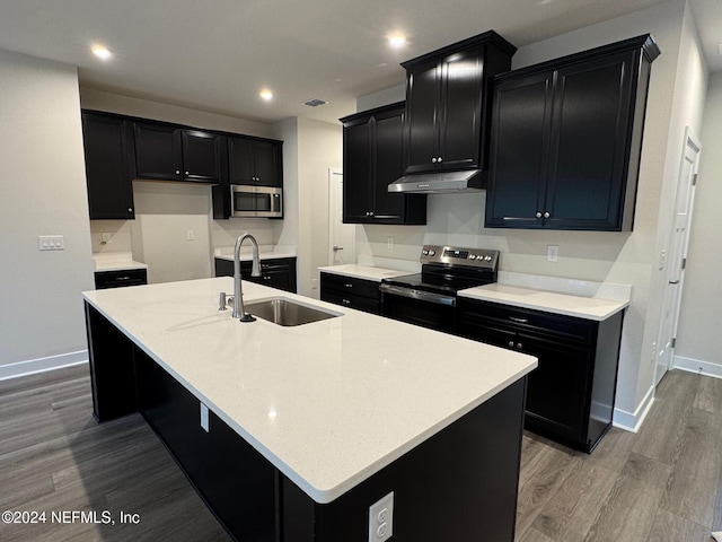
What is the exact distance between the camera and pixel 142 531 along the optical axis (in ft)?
5.79

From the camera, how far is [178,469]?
2191mm

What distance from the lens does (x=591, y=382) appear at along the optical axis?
89.6 inches

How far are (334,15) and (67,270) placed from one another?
3.23 m

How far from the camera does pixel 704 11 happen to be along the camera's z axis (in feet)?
7.79

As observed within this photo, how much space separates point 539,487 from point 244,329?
1.77 m

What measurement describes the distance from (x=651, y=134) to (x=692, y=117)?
2.74ft

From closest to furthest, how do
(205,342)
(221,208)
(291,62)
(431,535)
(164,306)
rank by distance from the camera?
(431,535) < (205,342) < (164,306) < (291,62) < (221,208)

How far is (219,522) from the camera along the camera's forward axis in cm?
179

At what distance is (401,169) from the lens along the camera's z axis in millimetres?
3570

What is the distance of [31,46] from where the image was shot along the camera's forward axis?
3086 mm

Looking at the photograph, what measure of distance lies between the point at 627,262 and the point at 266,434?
262 cm

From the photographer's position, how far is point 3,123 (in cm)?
321

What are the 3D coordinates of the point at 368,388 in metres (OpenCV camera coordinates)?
(0.02, 0.35, 1.16)

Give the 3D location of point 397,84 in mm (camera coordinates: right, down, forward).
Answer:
(366, -1865, 3857)

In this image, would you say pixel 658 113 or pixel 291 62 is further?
pixel 291 62

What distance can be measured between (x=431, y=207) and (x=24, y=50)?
3.67 meters

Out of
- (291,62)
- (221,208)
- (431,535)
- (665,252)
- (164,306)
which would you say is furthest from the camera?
(221,208)

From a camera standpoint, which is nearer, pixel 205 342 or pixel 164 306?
pixel 205 342

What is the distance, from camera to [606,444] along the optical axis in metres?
2.47

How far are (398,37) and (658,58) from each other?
168 centimetres

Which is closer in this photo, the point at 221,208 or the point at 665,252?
the point at 665,252

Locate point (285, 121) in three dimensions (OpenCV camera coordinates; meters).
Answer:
(-1.04, -2.08, 5.37)
